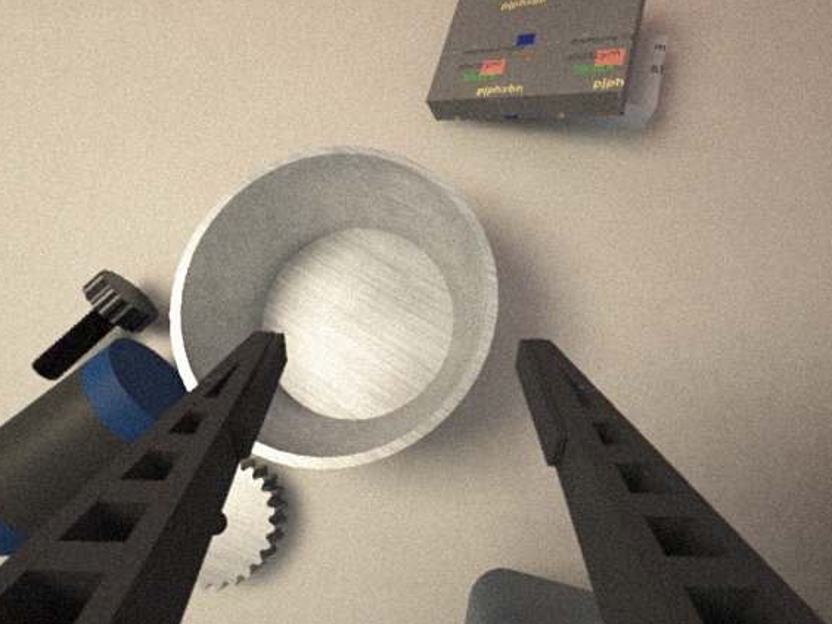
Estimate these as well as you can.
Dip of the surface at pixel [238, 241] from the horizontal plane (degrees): 79 degrees
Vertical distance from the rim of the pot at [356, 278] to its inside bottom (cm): 6.0 cm
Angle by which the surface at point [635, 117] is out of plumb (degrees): 0 degrees
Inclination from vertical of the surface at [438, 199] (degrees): 5 degrees
